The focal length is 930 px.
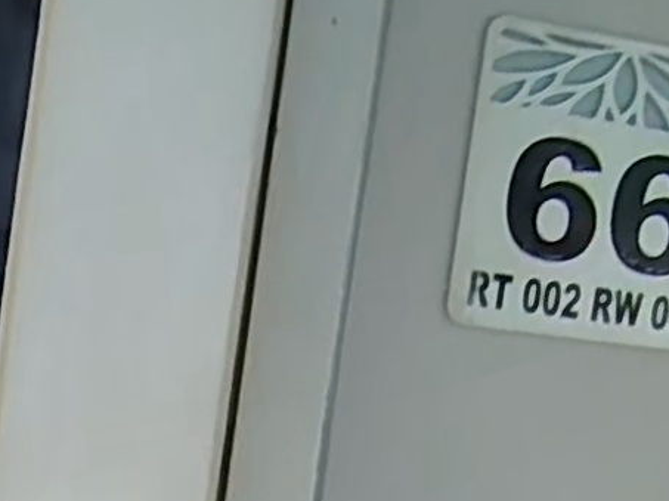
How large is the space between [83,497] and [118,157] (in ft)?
0.407

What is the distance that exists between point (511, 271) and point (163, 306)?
18.1 cm

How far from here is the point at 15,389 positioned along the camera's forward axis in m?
0.342

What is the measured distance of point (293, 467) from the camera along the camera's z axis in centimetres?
43.8

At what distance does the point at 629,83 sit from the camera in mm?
452

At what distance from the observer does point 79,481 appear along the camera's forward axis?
0.341 m

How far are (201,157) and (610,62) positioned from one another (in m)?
0.222

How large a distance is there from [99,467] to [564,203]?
247mm

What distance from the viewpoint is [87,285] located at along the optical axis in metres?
0.343

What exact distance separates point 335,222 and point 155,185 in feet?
0.376

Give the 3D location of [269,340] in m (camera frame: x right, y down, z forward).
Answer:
(-0.030, 0.042, 0.434)

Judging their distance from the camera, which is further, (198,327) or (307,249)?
(307,249)

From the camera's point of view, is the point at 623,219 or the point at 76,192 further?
the point at 623,219

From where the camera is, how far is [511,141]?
0.440 meters

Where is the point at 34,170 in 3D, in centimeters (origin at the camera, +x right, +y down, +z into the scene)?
(-10.9, -2.9, 34.1)

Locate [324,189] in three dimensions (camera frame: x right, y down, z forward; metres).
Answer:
(-0.005, -0.028, 0.431)

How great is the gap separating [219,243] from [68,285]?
5.7 cm

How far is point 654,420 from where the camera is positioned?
494 mm

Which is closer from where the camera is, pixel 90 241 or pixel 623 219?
pixel 90 241

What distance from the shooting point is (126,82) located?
1.101 ft

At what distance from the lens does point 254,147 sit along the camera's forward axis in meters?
0.342
